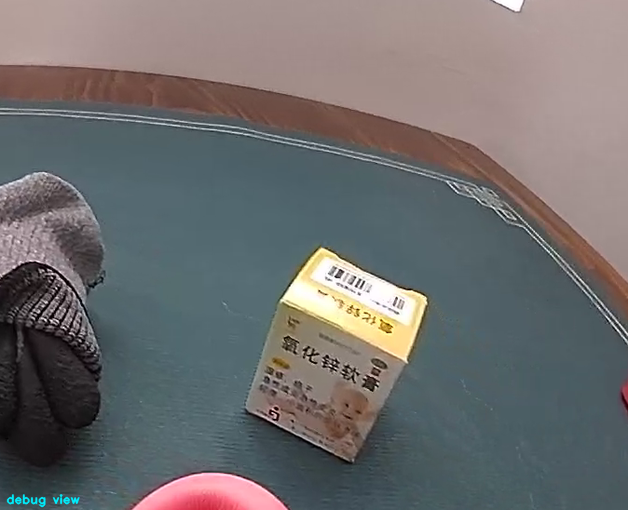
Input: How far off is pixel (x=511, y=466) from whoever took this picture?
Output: 229 millimetres
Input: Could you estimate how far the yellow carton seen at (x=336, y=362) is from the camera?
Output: 182 millimetres
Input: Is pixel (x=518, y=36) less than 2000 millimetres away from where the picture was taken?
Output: yes
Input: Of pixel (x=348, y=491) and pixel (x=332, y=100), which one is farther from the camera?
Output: pixel (x=332, y=100)
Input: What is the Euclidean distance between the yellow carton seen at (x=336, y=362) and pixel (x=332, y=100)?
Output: 618 millimetres
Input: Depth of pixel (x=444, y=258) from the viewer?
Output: 397 millimetres
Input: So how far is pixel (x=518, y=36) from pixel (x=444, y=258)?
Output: 551 millimetres
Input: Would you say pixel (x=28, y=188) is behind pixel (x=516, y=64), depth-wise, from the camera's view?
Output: no
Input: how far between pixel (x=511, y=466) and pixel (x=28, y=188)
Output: 223 millimetres
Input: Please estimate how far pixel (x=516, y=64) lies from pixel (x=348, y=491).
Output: 777 millimetres
